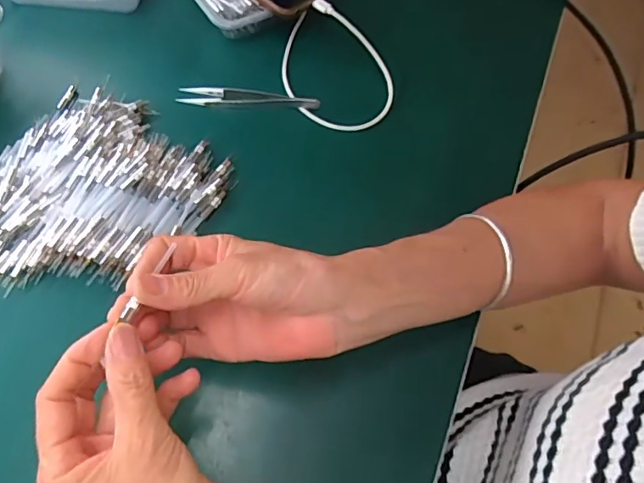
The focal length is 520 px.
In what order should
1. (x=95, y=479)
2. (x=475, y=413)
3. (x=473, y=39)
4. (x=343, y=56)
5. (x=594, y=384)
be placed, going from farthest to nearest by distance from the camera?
1. (x=473, y=39)
2. (x=343, y=56)
3. (x=475, y=413)
4. (x=594, y=384)
5. (x=95, y=479)

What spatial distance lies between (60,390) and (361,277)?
0.543 feet

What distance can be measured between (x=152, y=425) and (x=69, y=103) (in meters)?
0.32

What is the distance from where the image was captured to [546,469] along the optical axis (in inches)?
11.62

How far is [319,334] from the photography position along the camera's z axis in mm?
297

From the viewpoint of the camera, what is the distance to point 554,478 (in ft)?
0.94

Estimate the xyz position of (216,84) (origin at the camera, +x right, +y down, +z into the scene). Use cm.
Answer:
(-11.3, -16.8, 53.7)

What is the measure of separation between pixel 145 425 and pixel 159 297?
61mm

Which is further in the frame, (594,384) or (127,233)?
(127,233)

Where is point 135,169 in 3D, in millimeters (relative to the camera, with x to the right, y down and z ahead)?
(-143, -55, 380)

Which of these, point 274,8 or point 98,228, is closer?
point 98,228

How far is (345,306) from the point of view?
297 millimetres

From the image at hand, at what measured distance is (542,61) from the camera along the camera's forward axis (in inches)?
26.93

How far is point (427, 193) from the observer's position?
464 millimetres

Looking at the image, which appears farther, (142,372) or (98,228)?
(98,228)

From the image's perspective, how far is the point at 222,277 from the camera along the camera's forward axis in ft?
0.91

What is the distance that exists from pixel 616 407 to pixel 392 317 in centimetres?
11.1

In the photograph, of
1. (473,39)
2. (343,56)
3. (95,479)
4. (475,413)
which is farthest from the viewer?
(473,39)

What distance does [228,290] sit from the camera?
277mm

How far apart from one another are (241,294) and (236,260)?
0.062 feet

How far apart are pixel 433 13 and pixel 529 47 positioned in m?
0.13

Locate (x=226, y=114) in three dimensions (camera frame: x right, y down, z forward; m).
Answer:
(-0.085, -0.112, 0.445)

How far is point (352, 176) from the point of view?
0.46 m
